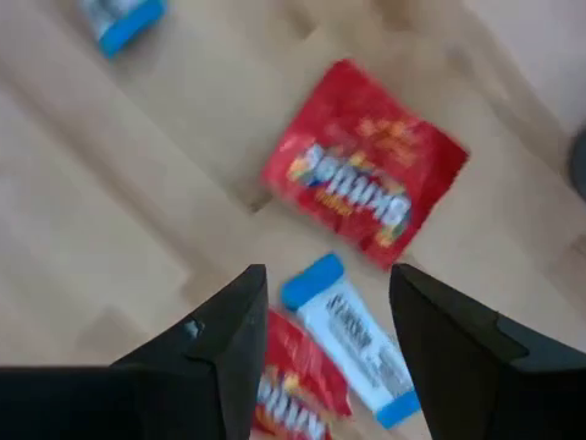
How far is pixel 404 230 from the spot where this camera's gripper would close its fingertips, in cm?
9.7

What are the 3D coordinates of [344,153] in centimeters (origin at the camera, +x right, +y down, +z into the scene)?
(2.5, -3.2, 19.3)

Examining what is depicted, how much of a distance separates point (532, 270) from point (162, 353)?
0.207 m

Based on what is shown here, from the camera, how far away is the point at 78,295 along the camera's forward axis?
0.209 meters

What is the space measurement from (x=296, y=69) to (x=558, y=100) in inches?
5.22

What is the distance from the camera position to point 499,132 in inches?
7.76

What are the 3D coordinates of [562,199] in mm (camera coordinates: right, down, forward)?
(139, -10, 202)

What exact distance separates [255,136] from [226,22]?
0.182 feet

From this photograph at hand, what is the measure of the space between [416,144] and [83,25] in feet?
0.558

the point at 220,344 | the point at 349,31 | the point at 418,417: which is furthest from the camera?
the point at 418,417

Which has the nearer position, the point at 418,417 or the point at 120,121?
the point at 120,121

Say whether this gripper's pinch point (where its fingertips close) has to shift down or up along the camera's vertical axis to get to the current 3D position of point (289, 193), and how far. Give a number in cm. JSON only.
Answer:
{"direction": "up", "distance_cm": 3.1}

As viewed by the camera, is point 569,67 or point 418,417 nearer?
point 569,67

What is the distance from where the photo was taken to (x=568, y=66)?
0.193 meters

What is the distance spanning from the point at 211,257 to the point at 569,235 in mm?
187

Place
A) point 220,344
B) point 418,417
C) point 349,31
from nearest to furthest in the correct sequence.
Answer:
1. point 220,344
2. point 349,31
3. point 418,417

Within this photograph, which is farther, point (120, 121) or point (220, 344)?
point (120, 121)

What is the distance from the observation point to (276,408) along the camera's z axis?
0.195 metres

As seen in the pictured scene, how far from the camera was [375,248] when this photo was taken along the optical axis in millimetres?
198

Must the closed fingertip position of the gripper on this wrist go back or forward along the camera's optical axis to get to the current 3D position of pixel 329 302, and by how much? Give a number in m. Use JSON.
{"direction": "forward", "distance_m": 0.092}

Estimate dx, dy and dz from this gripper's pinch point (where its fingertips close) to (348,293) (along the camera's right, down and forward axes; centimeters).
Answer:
(1.5, 1.9, 9.2)

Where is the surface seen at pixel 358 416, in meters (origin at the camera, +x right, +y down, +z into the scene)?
(0.036, 0.108, 0.219)

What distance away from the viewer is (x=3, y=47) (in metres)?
0.192

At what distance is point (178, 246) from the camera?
0.674 ft

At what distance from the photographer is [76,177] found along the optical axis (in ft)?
0.659

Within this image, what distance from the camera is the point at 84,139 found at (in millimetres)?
198

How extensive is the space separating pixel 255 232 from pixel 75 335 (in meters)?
0.111
